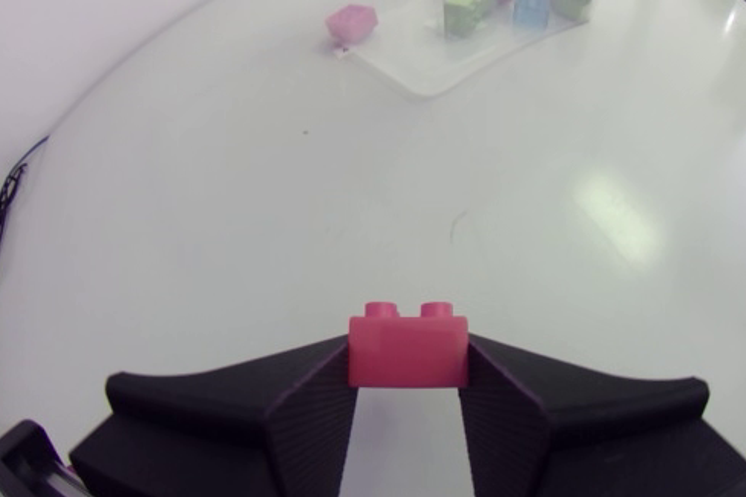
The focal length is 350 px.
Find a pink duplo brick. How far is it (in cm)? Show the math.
Location: (409, 349)
Endpoints: (350, 344), (467, 344)
Span in pixels = 467 - 350 = 117 px
True span ≈ 3.1 cm
Depth = focal length × true span / span in pixels = 350 × 3.1 / 117 = 9.3 cm
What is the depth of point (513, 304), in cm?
15.8
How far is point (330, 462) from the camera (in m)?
0.070
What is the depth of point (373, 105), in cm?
22.1
